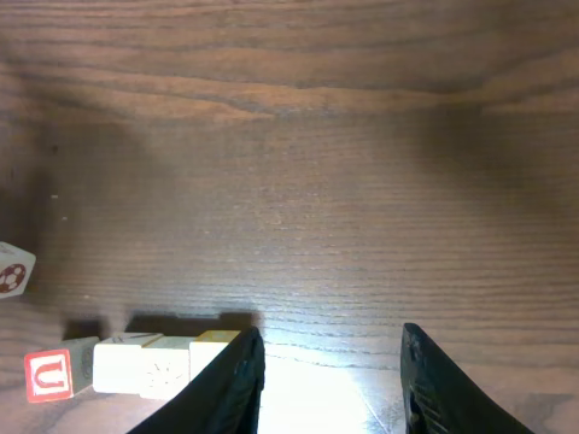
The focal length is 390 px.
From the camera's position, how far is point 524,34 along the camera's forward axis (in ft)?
0.80

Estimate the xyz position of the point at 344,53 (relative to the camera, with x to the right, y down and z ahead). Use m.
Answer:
(0.038, -0.111, 0.263)

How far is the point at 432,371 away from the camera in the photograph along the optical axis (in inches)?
2.75

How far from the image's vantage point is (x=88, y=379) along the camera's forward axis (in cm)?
27.1

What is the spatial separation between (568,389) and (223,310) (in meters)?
0.23

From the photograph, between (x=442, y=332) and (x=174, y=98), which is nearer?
(x=442, y=332)

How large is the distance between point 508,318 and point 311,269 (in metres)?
0.13

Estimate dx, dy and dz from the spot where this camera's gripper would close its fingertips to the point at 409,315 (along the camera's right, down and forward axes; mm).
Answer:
(70, 29, 153)

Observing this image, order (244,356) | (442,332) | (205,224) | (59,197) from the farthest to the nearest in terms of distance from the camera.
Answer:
(59,197) → (205,224) → (442,332) → (244,356)

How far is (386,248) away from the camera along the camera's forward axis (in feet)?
0.83

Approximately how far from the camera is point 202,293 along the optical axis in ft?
0.90

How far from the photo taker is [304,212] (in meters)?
0.26

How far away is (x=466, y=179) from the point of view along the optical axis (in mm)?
245

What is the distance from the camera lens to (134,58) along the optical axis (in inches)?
11.41

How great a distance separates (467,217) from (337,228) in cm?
8.5

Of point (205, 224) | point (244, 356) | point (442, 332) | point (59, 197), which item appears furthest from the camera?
point (59, 197)

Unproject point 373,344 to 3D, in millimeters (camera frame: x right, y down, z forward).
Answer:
(55, 83, 251)

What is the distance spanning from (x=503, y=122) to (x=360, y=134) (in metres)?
0.09

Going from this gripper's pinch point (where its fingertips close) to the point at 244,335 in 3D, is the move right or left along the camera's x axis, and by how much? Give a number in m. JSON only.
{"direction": "left", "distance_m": 0.018}

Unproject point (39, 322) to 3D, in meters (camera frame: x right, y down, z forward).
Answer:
(-0.177, 0.075, 0.293)

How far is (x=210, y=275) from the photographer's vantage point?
272 millimetres

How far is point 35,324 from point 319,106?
0.829 ft

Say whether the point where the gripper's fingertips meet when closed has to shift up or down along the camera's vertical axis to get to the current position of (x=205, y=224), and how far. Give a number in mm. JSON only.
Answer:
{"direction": "up", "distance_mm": 29}

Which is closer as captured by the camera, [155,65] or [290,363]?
[290,363]

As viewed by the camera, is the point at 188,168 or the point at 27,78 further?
the point at 27,78

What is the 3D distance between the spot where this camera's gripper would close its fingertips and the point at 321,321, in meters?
0.17

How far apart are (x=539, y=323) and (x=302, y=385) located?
15.8 cm
